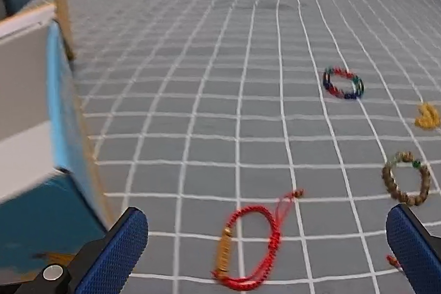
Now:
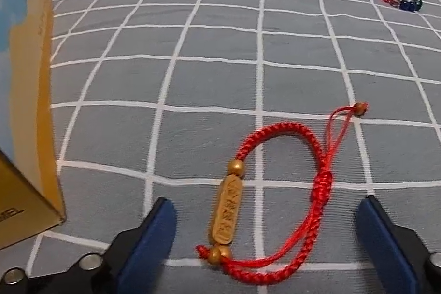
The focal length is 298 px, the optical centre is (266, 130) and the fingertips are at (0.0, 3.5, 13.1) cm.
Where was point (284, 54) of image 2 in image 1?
[253, 157]
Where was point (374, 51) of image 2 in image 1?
[314, 148]
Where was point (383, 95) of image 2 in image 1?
[316, 182]
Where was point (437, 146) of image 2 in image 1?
[350, 212]
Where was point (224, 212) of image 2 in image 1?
[222, 254]
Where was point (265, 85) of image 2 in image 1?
[241, 181]
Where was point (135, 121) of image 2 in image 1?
[166, 205]
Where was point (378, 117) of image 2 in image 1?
[311, 197]
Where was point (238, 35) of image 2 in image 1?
[223, 142]
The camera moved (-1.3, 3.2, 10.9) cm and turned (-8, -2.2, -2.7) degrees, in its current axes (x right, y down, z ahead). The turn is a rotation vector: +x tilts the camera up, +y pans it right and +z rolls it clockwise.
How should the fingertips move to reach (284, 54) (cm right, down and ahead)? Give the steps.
Same point in image 1: (253, 157)
Lens distortion: small
With the camera's turn undone = (253, 157) rotated by (8, 2.2, 2.7) degrees = (264, 115)
Disparity in y = 115 - 54 = 61 px
Pixels from centre = 115 - 130 = -15 px
Depth = (focal length * move down - pixels from centre * move ahead) / disparity = (298 * 3.2 - (-15) * 10.9) / 61 = (953.6 - (-163.5)) / 61 = 1117.1 / 61 = 18.3 cm
Right of the camera = (x - centre x) * depth / focal length = (284 - 266) * 18.3 / 298 = 1.1 cm
Down from the camera = (y - centre y) * depth / focal length = (54 - 130) * 18.3 / 298 = -4.7 cm
From the fingertips = (right, down, depth) - fingertips = (1.1, -4.7, 18.3) - (0.0, 3.5, 13.1) = (1.1, -8.2, 5.2) cm
Would the fingertips close on that exact spot? no
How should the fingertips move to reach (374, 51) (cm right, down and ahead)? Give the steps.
Same point in image 1: (314, 148)
Lens distortion: too large to triangulate
Depth: about 18.8 cm
Right of the camera: about 7.3 cm
Down from the camera: about -5.3 cm
From the fingertips = (right, down, depth) - fingertips = (7.3, -5.3, 18.8) - (0.0, 3.5, 13.1) = (7.3, -8.8, 5.7) cm
Would the fingertips close on that exact spot? no
